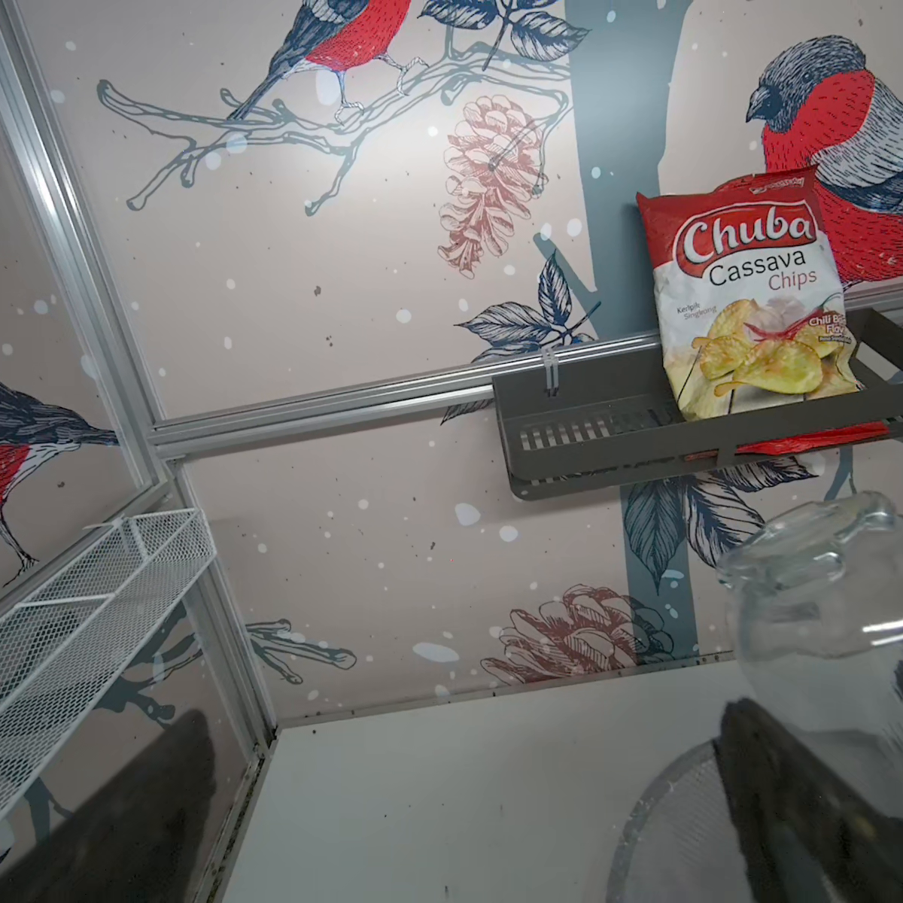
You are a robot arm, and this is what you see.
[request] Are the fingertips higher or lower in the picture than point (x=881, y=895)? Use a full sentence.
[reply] The fingertips are higher in the picture.
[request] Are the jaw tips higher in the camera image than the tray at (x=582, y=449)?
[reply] No.
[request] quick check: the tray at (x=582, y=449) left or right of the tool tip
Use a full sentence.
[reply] With respect to the fingers, the tray at (x=582, y=449) is located on the right.
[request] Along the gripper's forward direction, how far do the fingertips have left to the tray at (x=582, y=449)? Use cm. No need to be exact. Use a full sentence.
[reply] The approach depth from the fingertips to the tray at (x=582, y=449) is about 34 cm.
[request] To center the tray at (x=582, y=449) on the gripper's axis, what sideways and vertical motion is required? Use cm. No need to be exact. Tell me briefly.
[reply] Move 11 cm to the right and 12 cm down.
